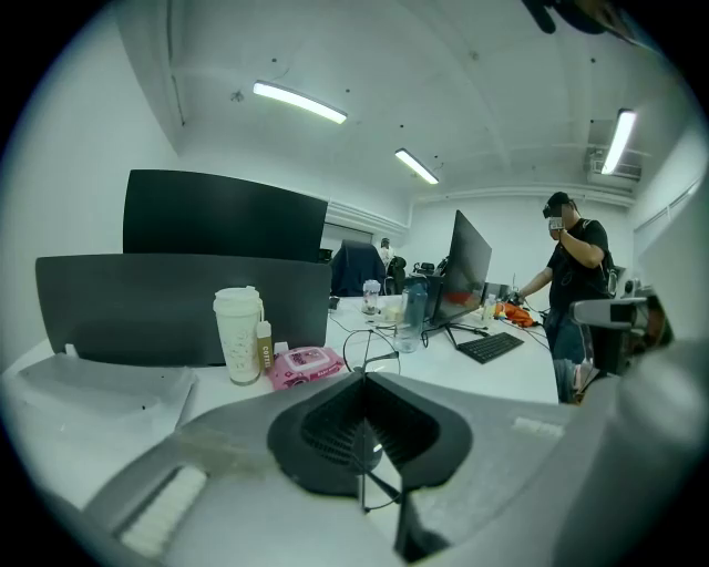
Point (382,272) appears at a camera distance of 56.4 inches.
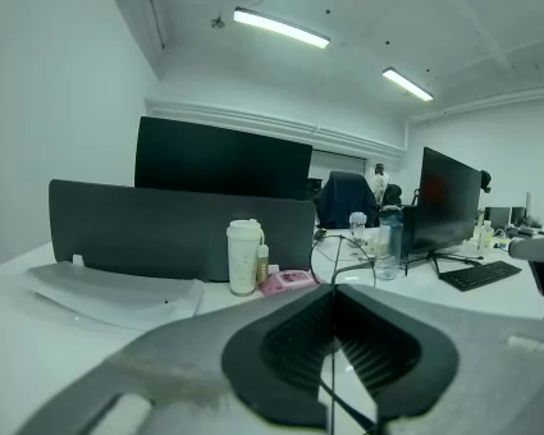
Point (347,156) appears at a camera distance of 148.4 inches.
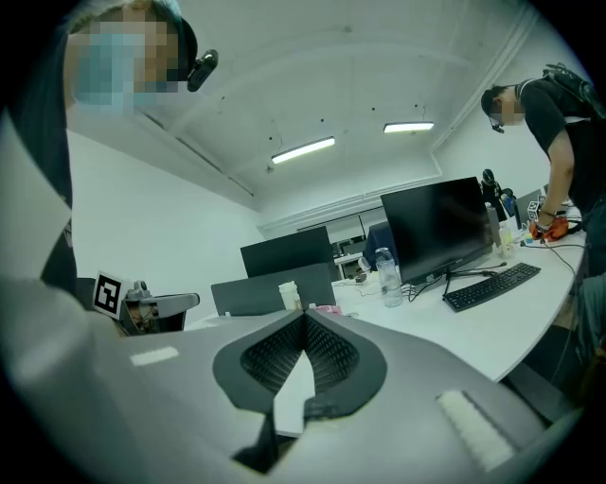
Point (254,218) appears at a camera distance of 140.8 inches.
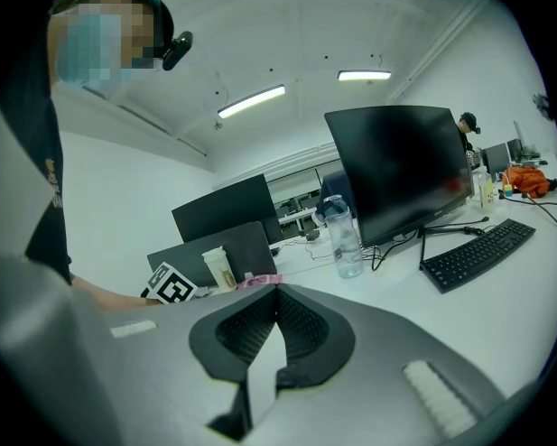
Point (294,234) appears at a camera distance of 142.0 inches.
